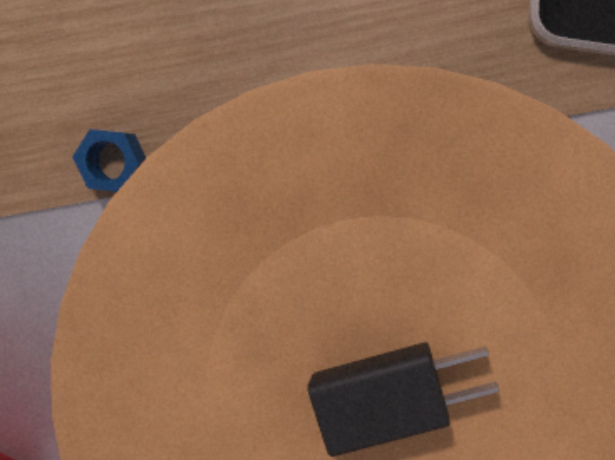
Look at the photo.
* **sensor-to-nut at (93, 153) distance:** 24.4 centimeters
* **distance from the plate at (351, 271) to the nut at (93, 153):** 9.4 centimeters
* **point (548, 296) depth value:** 22.7 centimeters
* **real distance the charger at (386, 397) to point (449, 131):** 8.6 centimeters
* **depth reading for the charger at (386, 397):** 22.0 centimeters
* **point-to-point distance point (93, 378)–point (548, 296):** 15.4 centimeters
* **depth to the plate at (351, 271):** 23.7 centimeters
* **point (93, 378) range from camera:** 23.7 centimeters
